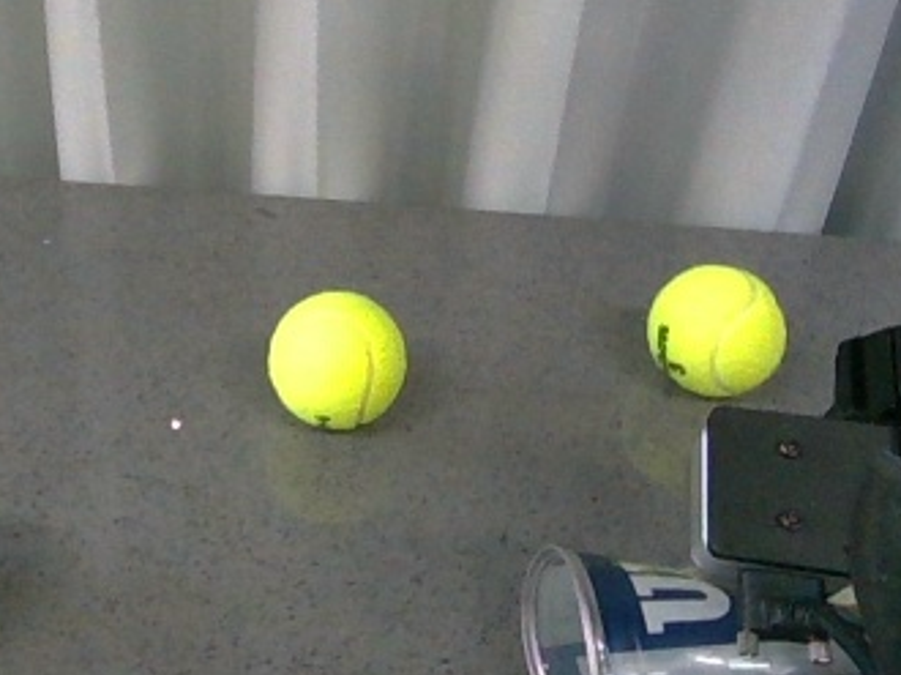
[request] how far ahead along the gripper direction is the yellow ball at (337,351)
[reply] 35.1 cm
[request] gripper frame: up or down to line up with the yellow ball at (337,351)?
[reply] down
